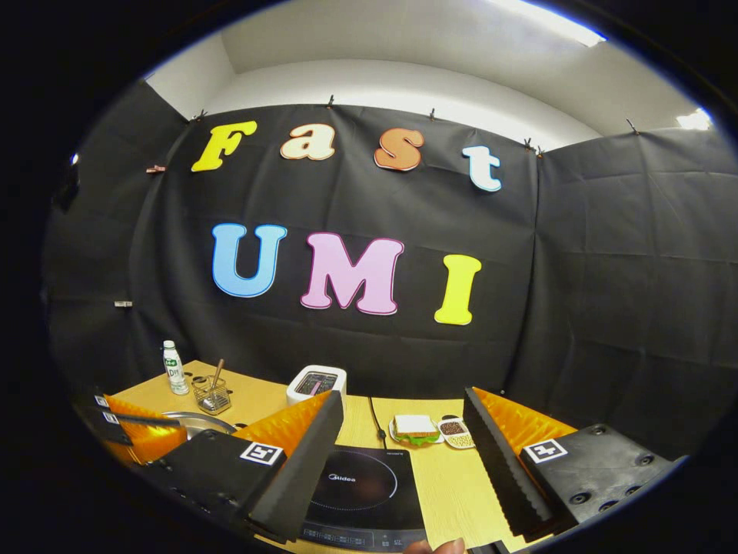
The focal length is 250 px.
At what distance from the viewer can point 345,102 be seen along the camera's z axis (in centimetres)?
96.8

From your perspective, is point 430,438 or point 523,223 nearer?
point 430,438

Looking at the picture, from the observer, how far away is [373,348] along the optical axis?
905 millimetres

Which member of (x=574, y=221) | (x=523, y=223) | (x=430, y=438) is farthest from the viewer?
(x=523, y=223)

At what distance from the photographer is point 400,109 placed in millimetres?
984

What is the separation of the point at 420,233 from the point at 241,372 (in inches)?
38.43

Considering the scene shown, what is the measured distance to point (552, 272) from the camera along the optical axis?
84.1 centimetres

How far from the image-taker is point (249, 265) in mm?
880

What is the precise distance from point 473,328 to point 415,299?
0.287 meters

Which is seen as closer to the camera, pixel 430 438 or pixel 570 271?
pixel 430 438

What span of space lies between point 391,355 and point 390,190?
0.734 meters

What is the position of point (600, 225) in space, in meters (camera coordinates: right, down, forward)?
(0.881, -0.244, 0.626)

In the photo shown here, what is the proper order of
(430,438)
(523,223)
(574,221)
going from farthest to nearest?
(523,223) → (574,221) → (430,438)

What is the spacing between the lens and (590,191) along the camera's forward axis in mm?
665

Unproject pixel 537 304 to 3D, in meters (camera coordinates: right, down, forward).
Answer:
(0.720, 0.131, 0.883)

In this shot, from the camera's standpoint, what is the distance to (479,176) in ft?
3.151

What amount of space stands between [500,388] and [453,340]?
38.8cm

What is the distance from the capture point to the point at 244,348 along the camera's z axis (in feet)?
2.866

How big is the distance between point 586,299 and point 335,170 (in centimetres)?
114.3

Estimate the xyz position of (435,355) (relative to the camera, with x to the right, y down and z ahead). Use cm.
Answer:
(25.7, 35.2, 91.3)

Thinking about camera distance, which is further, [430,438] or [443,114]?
[443,114]

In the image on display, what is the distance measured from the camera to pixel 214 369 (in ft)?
2.570

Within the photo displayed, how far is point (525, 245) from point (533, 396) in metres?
0.772
